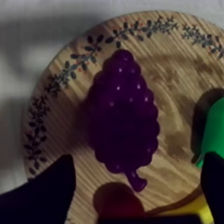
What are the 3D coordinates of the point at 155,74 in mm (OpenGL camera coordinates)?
(48, 42, -252)

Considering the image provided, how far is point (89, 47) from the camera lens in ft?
0.77

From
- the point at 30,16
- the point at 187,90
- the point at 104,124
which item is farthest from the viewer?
the point at 187,90

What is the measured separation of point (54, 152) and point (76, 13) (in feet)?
0.51

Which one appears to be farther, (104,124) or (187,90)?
(187,90)

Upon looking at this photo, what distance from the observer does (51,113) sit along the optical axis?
239 mm

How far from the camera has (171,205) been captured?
276 mm

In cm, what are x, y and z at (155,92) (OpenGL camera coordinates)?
(4.9, 2.2, -25.4)

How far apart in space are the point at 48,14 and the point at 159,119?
0.17 m

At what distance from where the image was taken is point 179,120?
0.861 feet

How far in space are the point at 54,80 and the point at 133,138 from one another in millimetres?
101

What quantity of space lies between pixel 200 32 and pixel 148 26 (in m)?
0.06

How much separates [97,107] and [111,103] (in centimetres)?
1.3

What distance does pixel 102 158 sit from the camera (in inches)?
8.44

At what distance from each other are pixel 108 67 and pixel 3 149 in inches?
5.98

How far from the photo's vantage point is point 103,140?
20.8 cm

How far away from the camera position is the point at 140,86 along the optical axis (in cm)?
21.1

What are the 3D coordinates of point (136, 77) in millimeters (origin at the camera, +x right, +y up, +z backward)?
(22, 33, -214)

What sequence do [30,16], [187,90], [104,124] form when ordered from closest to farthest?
[104,124]
[30,16]
[187,90]

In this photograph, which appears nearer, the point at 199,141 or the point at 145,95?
the point at 145,95

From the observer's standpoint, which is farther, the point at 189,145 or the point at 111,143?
the point at 189,145

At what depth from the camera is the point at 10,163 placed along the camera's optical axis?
0.25 meters

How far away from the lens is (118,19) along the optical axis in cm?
23.1
